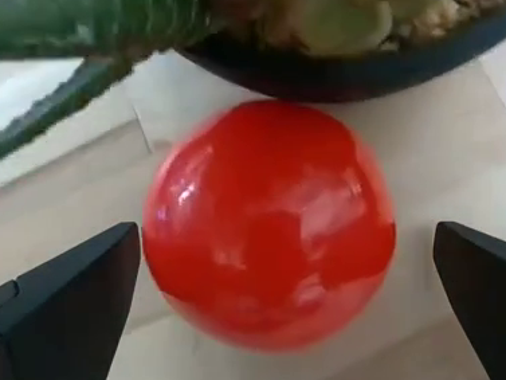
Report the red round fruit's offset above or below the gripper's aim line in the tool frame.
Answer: up by 0.7in
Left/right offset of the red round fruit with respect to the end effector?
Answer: left by 0.3in
